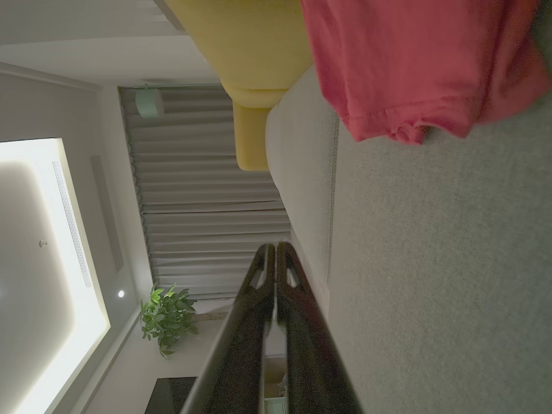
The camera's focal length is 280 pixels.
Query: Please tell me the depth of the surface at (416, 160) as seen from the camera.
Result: 18.9cm.
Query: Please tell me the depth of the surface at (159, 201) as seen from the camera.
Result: 374.4cm.
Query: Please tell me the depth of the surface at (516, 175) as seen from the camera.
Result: 12.0cm.
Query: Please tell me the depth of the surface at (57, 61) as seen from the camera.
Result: 204.0cm.
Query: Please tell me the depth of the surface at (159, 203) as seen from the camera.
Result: 375.3cm.
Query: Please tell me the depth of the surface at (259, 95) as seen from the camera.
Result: 162.5cm.
